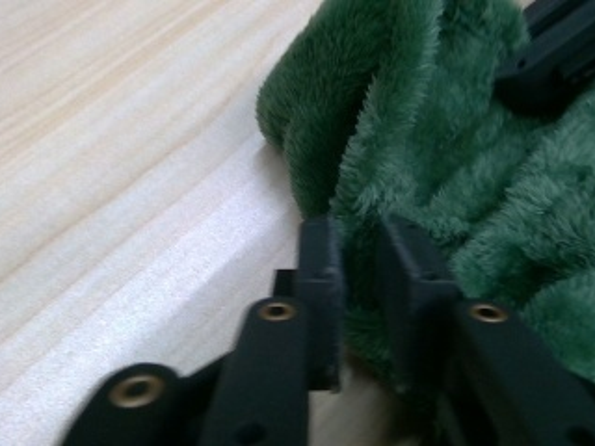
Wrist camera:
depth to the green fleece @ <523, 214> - 3.4 in
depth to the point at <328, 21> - 3.7 in
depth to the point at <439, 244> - 3.8 in
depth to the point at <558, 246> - 3.5 in
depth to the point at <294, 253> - 5.1 in
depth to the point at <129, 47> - 6.1 in
